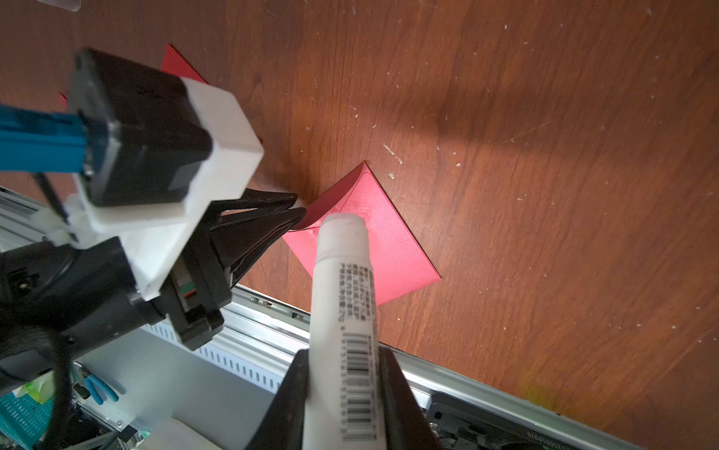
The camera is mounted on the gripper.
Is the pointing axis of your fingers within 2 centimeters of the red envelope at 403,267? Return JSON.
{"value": false}
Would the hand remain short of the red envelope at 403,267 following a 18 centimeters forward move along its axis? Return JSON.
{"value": false}
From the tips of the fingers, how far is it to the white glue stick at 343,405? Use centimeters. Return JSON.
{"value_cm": 2.4}
